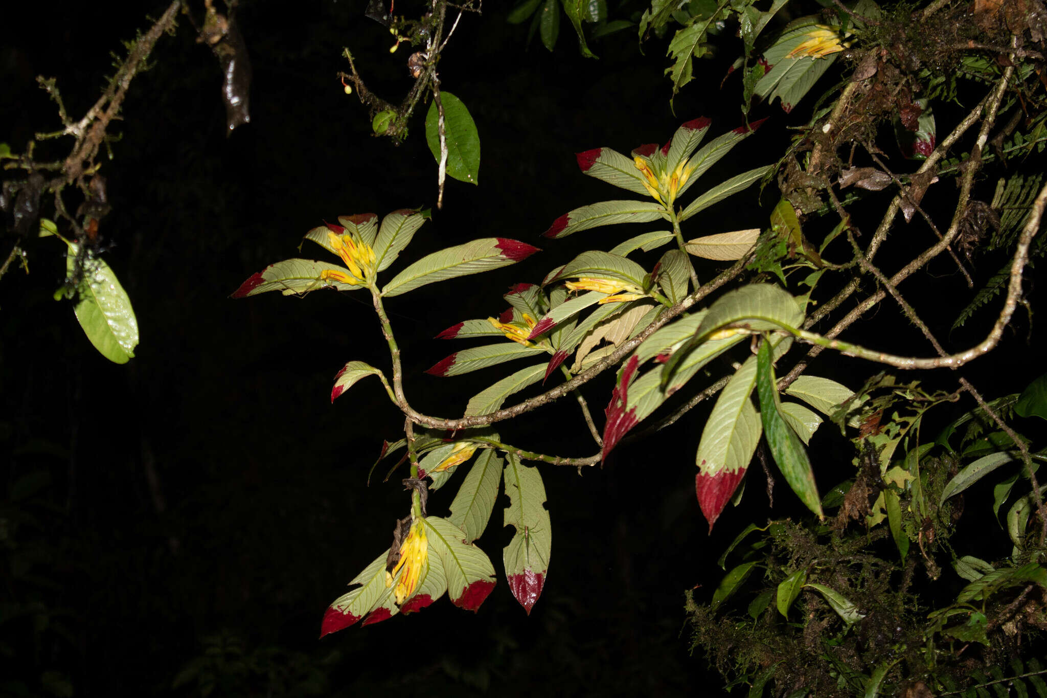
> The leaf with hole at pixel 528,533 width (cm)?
4.3 centimetres
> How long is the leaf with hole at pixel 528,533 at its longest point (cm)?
14.5 centimetres
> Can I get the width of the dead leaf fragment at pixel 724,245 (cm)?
2.4 centimetres
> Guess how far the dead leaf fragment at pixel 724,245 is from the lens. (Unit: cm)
64.4 centimetres
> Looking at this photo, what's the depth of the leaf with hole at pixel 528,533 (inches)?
26.8 inches
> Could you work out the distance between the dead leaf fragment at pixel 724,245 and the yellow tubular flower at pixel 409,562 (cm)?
37.6 centimetres
